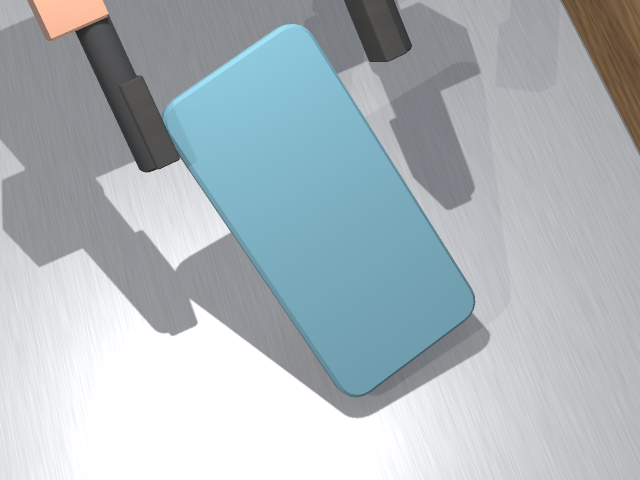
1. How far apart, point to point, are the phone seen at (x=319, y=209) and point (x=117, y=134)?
Roughly 0.149 m
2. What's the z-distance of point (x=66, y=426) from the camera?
Roughly 0.562 m
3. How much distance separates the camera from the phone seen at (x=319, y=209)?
Roughly 0.539 m
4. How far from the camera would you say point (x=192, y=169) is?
Roughly 0.523 m
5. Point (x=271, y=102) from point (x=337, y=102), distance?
Roughly 0.028 m
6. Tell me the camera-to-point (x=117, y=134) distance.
Roughly 0.642 m
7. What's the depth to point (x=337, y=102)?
Roughly 0.536 m
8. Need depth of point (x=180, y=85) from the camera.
Roughly 0.658 m
